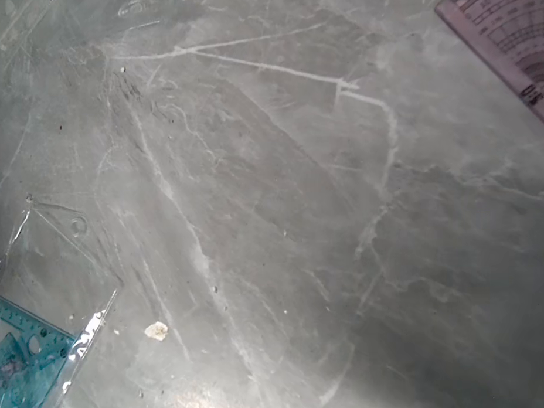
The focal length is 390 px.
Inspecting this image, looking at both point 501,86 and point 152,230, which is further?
point 152,230

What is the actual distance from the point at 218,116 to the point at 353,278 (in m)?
0.10

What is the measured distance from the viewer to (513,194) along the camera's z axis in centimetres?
15.6

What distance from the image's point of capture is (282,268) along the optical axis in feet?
0.58

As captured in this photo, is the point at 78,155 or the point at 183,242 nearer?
the point at 183,242

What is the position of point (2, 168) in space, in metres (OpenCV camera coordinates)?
(-0.177, -0.022, 0.242)

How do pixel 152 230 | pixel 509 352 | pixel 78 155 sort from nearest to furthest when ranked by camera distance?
pixel 509 352
pixel 152 230
pixel 78 155

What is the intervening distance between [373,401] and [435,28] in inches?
5.56

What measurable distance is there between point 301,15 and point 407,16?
4.5cm

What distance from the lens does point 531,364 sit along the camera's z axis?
0.14m

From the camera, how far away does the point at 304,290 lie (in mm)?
171

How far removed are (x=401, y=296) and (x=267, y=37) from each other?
127mm

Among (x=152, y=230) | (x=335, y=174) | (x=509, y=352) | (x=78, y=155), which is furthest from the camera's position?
(x=78, y=155)

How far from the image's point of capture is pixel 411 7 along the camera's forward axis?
0.591 ft

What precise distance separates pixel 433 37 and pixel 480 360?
119mm

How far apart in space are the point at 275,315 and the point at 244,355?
2.3 cm

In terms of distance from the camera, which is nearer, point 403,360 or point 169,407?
point 403,360

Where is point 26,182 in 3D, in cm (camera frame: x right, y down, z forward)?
(-15.5, -1.3, 23.4)

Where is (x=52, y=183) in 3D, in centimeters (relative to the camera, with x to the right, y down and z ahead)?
(-13.3, -1.2, 22.7)

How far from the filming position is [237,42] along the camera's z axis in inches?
8.00

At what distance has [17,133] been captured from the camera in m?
0.24

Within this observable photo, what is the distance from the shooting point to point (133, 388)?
186mm

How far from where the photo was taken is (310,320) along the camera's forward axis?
16.7 cm
